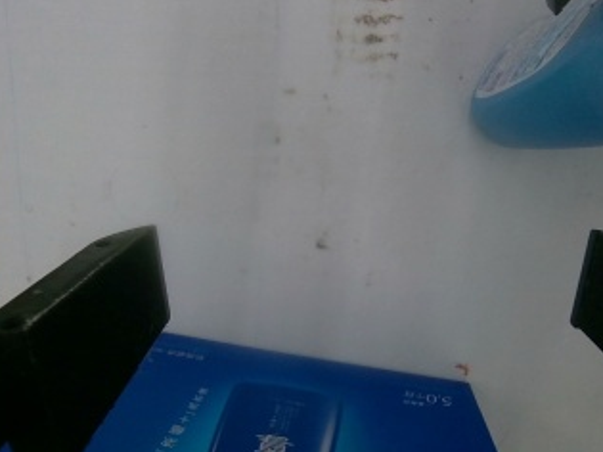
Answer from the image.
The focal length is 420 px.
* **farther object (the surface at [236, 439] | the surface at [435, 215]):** surface at [435, 215]
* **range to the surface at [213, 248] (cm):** 29.8
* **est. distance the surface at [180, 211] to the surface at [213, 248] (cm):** 3.4
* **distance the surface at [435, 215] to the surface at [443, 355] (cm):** 10.3
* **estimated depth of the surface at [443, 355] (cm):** 29.1
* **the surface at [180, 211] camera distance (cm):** 29.5
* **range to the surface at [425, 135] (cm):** 26.1
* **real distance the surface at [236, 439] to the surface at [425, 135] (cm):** 20.8
